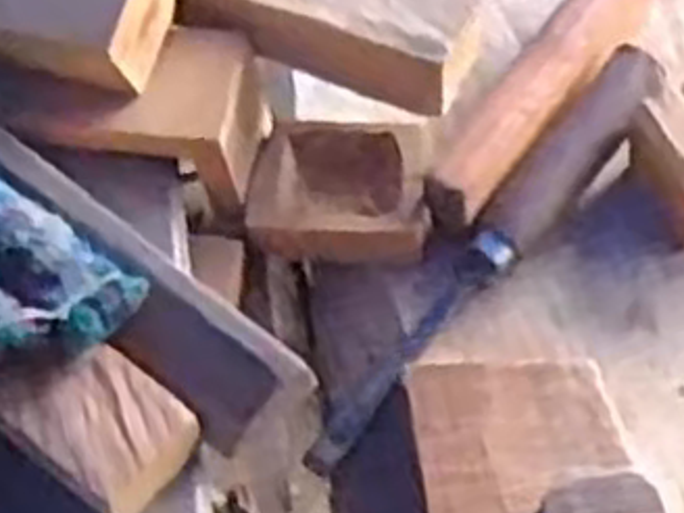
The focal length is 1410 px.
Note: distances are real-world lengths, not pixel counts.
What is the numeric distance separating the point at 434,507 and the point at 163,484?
11.9 centimetres

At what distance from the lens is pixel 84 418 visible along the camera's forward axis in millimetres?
558

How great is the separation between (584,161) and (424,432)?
0.16 meters

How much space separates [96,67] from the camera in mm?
638

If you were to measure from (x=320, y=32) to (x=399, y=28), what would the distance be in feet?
0.12

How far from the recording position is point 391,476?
2.051 ft

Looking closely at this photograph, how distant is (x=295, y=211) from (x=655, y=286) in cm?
17.4

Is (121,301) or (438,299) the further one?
(438,299)

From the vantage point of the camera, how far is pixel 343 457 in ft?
2.07

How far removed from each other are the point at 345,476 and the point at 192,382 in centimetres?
10.4

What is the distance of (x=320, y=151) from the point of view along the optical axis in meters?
0.69

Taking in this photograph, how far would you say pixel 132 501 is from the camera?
21.83 inches

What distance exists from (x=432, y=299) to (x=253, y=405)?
0.14 m

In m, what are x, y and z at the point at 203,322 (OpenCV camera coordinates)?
(-0.056, 0.026, 0.567)

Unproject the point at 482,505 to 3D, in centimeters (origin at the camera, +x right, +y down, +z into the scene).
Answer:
(5.9, 10.5, 60.0)

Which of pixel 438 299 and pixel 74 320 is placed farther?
pixel 438 299

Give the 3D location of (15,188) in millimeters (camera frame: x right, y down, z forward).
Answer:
(-135, -28, 580)

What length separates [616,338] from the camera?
0.65 m

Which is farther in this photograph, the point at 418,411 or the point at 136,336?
the point at 418,411

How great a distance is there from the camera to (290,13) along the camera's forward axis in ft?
2.11

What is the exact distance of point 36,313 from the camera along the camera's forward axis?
21.39 inches
